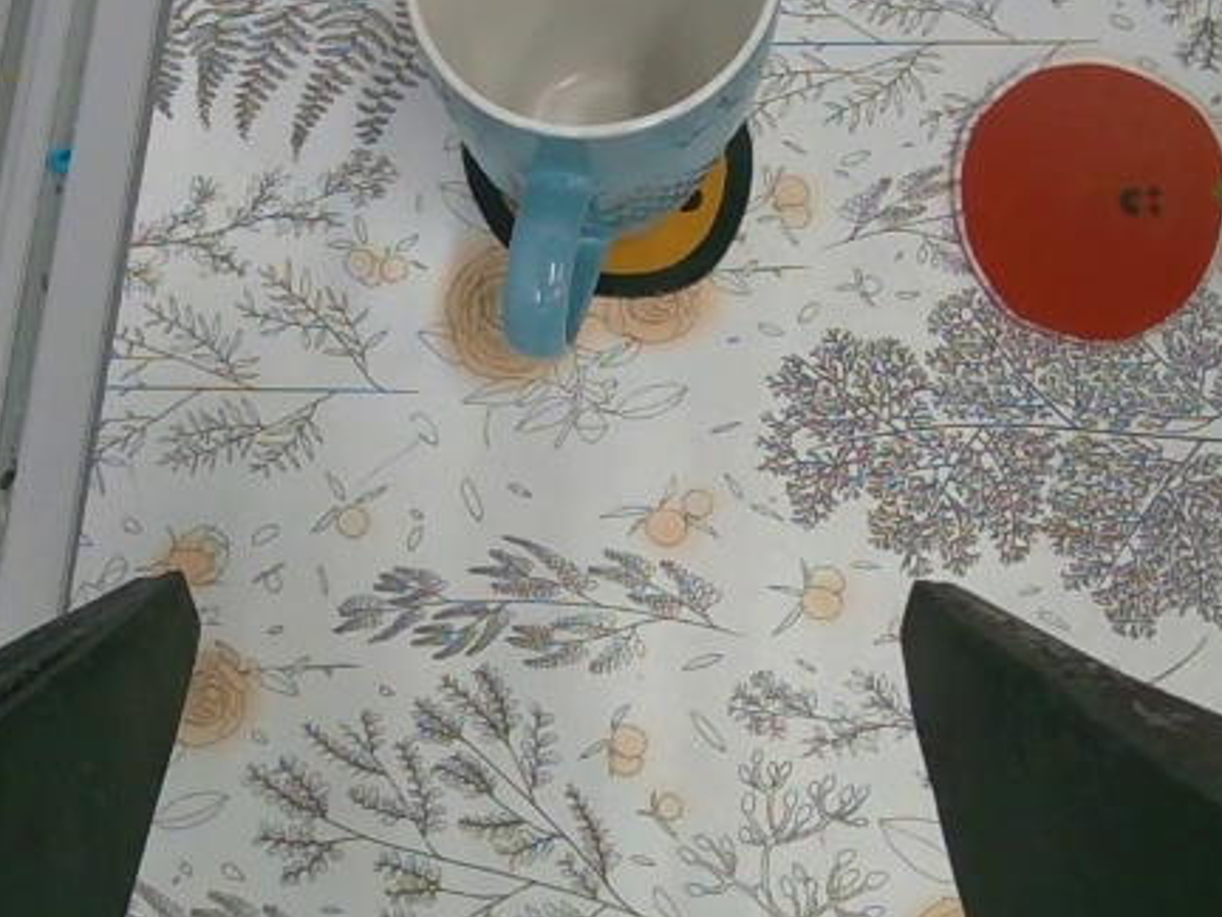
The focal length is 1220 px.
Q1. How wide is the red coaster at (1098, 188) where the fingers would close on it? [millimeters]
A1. 77 mm

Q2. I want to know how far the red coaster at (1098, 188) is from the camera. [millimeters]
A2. 356 mm

